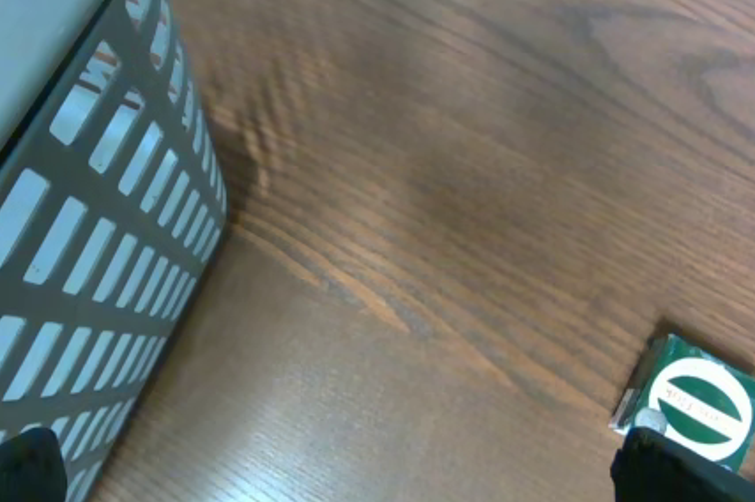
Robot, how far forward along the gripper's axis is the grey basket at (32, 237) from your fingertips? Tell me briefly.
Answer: 6.8 cm ahead.
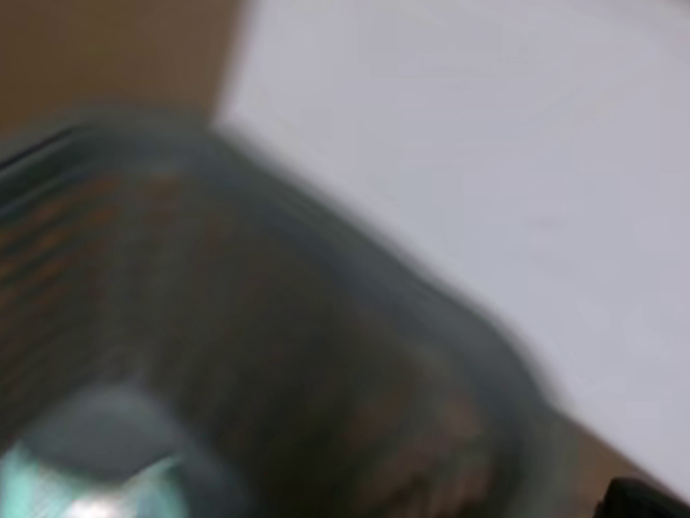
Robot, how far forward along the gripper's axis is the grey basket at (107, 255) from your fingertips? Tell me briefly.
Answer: 31.2 cm ahead.
